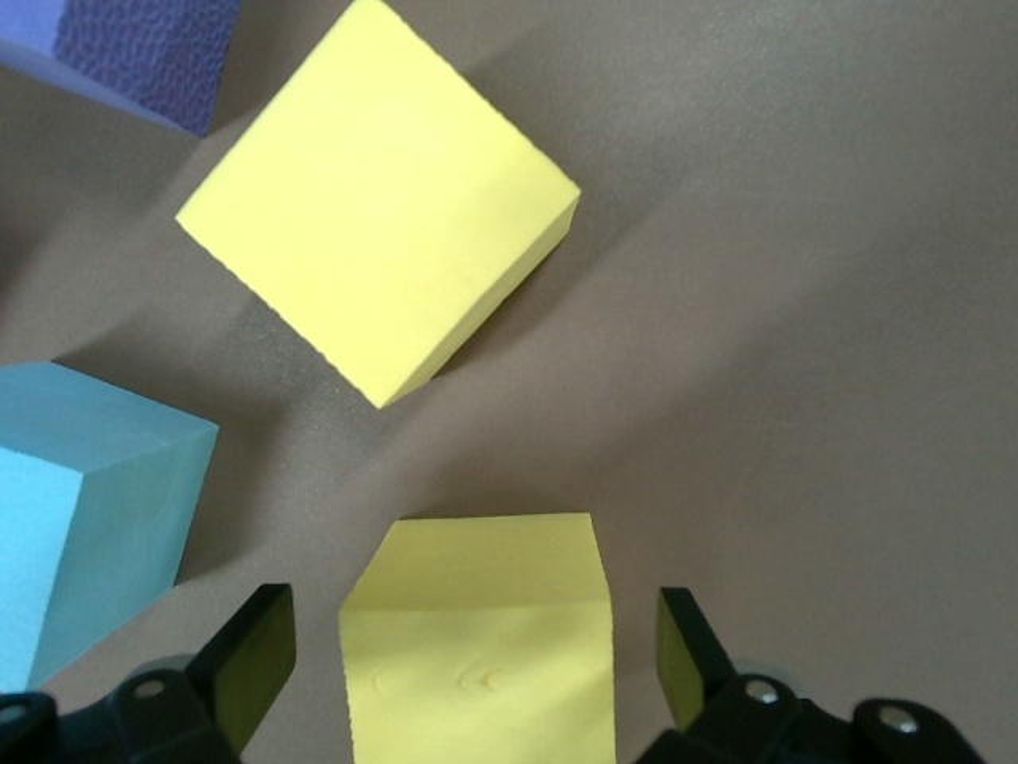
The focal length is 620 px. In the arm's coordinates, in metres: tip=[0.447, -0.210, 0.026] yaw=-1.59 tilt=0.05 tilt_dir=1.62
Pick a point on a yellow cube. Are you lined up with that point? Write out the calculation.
Yellow cube: pixel (477, 637)
Going straight down, the gripper lands at: (475, 622)
Error right in the image: about 0.004 m
Error up in the image: about 0.010 m, after correcting for the viewing angle (in raw pixels, the point is below the landing spot)
Image right, in the arm's axes = (cos(yaw), sin(yaw)) = (cos(-1.59), sin(-1.59)) = (-0.019, -1.000)
Image up, in the arm's axes = (-sin(yaw), cos(yaw)) = (1.000, -0.019)
Move = error right * image right + error up * image up = 0.004 * (-0.019, -1.000) + 0.010 * (1.000, -0.019) = (0.010, -0.004) m
New position = tip + move = (0.447, -0.210) + (0.010, -0.004) = (0.457, -0.214) m
Distance to move = sqrt(0.010^2 + (-0.004)^2) = 0.011 m
Lined up (within 0.02 m)? 0.011 < 0.02, so yes
